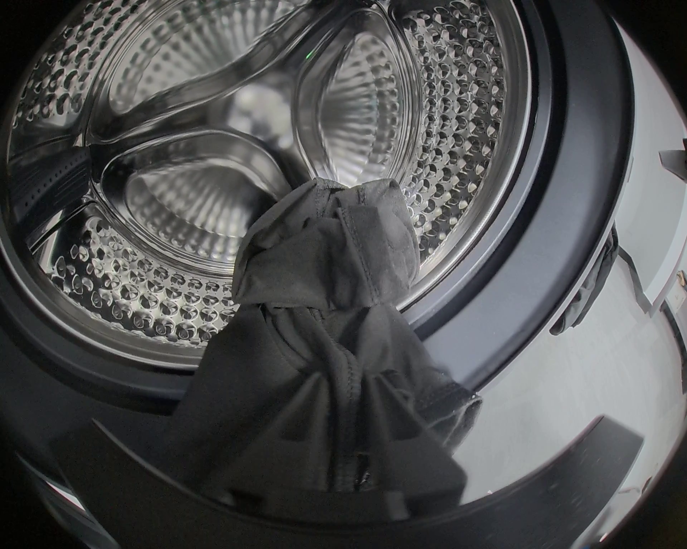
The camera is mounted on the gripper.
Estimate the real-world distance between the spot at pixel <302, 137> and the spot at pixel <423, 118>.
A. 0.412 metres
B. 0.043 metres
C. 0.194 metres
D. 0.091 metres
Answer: C.
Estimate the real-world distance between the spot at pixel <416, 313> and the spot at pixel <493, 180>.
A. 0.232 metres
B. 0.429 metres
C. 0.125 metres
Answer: C.
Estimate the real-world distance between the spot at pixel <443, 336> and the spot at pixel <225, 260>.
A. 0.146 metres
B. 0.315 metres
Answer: B.
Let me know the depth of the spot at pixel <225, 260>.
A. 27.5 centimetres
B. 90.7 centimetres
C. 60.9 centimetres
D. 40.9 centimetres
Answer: A.
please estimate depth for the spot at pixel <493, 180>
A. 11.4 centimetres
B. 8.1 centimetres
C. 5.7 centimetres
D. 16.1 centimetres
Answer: A.
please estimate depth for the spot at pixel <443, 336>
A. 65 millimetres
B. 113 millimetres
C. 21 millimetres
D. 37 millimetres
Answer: B.
